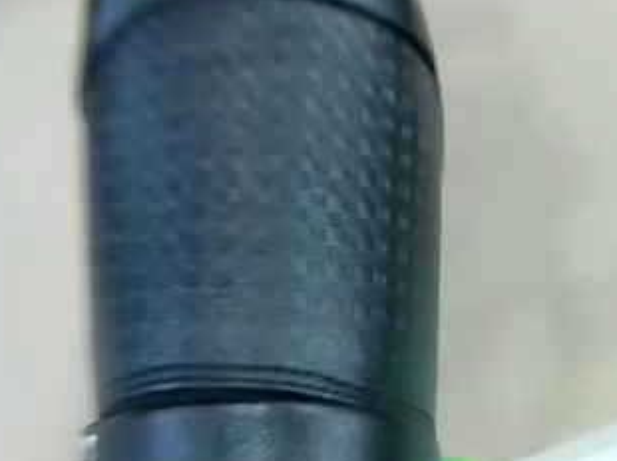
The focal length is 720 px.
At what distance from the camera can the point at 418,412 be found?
0.11m

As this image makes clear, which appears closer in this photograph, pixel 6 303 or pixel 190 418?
pixel 190 418

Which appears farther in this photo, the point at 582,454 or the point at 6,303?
the point at 582,454

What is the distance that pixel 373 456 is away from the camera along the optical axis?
10.4cm

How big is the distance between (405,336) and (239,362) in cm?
2.8

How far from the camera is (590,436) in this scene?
14.15 inches

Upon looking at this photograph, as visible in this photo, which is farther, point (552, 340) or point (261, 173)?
point (552, 340)

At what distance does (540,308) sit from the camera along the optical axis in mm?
347

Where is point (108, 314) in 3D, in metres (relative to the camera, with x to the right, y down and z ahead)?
(-0.032, 0.013, 0.113)

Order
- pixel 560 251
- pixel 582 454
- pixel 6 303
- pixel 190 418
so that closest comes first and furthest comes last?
pixel 190 418 < pixel 560 251 < pixel 6 303 < pixel 582 454

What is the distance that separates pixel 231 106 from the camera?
0.365 ft

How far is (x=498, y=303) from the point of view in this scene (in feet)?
1.14

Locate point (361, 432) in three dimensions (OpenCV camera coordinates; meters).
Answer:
(0.007, 0.030, 0.104)

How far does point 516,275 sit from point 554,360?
0.170 feet

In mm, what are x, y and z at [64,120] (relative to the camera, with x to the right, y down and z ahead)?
(-121, -56, 343)

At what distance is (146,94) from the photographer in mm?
116

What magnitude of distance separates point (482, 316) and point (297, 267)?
0.855ft

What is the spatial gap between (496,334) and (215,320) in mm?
272

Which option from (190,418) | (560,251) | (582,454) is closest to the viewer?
(190,418)

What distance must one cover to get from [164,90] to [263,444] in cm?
5.7

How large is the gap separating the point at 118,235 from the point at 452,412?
284mm

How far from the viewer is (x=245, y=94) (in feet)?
0.37

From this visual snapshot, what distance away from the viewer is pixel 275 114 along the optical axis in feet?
0.36
